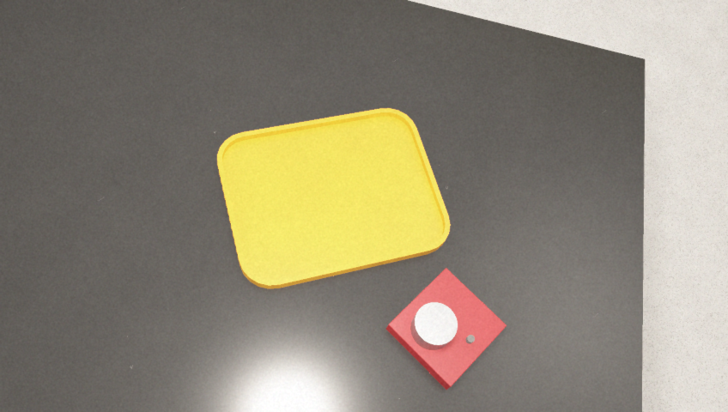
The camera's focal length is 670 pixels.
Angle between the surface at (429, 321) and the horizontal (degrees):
0
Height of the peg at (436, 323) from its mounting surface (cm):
2.2
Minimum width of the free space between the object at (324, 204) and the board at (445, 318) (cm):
2.5
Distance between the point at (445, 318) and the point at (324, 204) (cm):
17.8
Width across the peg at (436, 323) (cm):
4.1
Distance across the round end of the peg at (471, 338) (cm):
0.7
